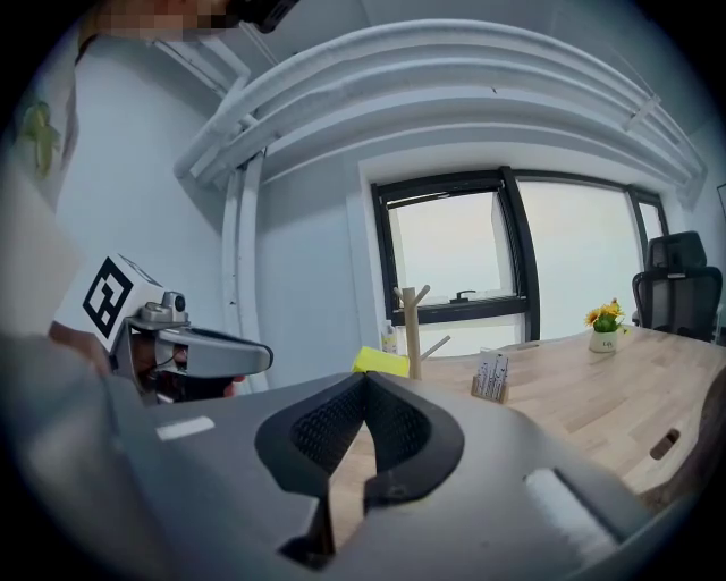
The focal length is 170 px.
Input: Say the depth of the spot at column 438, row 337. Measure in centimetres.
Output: 101.2
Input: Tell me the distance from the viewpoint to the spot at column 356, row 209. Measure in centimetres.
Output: 82.9
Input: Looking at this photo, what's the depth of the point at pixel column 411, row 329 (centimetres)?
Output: 26.3
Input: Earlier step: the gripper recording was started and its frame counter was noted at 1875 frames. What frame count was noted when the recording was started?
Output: The frame counter was noted at 1875 frames.
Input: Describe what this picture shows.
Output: A fisheye view from a gripper shows its dark jaws in front of a wooden table holding several objects, in a pale room with windows, overhead pipes and an office chair.
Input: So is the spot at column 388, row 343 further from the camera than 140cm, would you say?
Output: No
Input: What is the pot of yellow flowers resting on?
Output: The wooden table
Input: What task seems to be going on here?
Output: Grippers appear to be in use at a tabletop, but the exact task isn't clear.
